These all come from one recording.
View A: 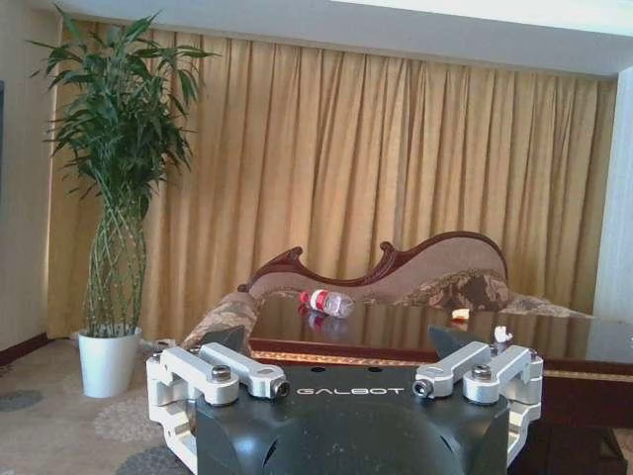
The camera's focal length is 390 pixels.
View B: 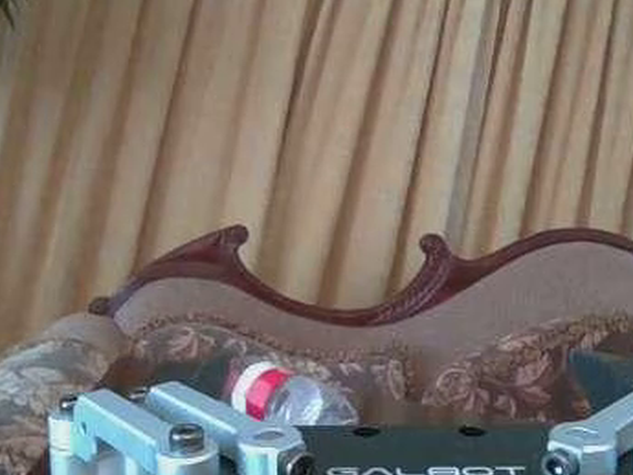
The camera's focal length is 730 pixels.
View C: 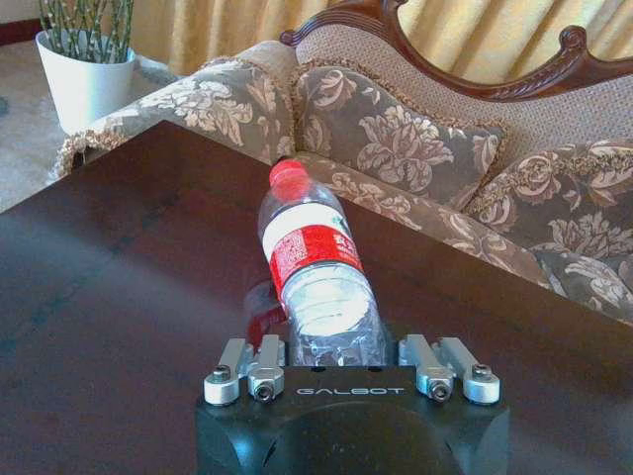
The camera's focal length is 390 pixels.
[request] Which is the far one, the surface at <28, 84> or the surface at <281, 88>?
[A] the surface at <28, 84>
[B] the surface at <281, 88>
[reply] [A] the surface at <28, 84>
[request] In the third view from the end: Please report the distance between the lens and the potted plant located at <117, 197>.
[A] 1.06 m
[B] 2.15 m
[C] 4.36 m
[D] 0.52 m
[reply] [B] 2.15 m
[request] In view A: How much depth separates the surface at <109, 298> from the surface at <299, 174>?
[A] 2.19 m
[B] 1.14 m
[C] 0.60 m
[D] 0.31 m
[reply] [C] 0.60 m
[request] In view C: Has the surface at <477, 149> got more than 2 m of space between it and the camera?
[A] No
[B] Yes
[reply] [A] No
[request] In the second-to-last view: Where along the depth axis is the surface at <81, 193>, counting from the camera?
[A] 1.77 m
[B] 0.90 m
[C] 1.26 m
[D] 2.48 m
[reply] [D] 2.48 m
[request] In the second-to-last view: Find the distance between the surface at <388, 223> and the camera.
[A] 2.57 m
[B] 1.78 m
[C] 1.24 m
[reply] [A] 2.57 m
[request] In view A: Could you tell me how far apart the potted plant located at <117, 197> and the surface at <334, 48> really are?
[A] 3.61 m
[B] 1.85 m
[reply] [B] 1.85 m
